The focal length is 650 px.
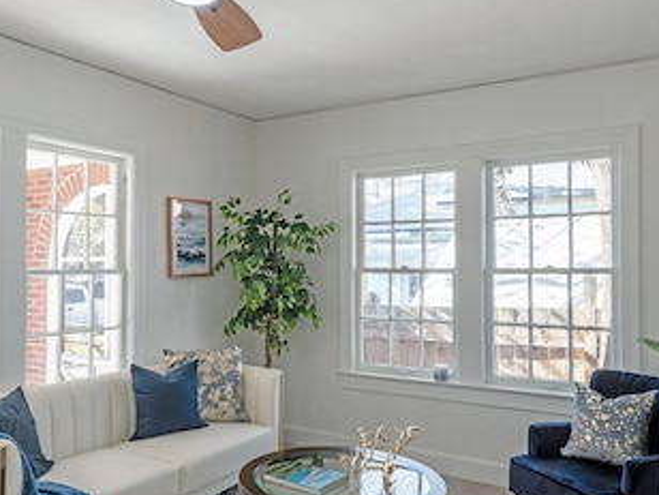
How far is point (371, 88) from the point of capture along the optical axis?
4604 mm

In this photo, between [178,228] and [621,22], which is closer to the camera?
[621,22]

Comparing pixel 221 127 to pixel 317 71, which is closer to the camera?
pixel 317 71

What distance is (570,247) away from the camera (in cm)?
436

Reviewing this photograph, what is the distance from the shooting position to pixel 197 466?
3.37m

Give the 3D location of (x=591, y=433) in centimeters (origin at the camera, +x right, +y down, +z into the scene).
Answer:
(130, 94, 341)

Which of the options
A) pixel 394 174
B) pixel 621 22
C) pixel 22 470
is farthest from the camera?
pixel 394 174

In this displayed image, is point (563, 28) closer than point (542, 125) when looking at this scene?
Yes

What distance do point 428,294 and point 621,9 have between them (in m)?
2.15

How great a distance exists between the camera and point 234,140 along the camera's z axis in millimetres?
5233

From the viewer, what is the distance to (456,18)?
3.39m

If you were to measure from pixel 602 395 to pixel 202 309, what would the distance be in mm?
2710

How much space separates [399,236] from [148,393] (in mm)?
2178

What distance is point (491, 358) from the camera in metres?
4.52

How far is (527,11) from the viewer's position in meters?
3.34

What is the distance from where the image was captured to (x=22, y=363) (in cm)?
345

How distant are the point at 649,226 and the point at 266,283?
7.95ft

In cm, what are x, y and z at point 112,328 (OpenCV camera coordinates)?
(-143, 54, 414)

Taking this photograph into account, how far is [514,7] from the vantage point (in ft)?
10.8

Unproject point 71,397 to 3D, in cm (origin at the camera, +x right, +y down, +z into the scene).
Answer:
(-140, 81, 336)

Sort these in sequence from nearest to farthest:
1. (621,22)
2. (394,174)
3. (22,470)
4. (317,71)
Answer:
1. (22,470)
2. (621,22)
3. (317,71)
4. (394,174)

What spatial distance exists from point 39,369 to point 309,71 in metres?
2.45

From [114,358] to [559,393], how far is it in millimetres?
2856
